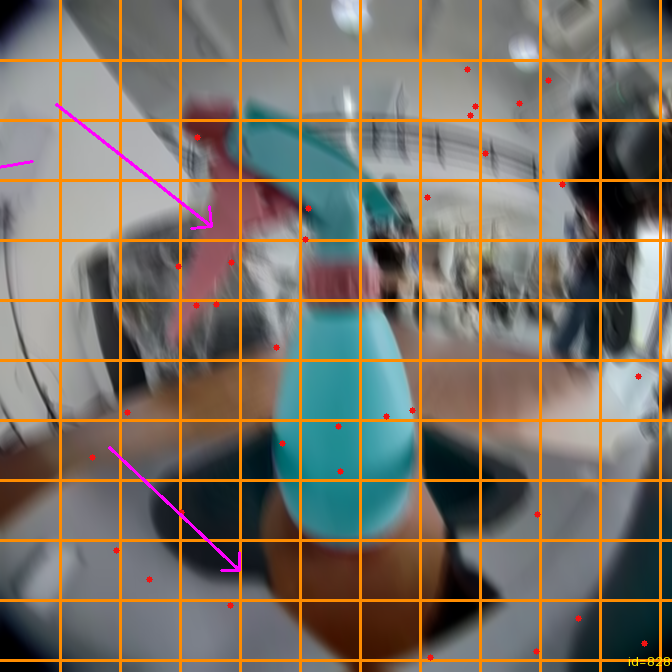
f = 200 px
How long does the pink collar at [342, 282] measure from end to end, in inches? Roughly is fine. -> 1
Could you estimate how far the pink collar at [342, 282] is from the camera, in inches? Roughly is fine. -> 3
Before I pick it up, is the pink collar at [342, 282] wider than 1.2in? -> no
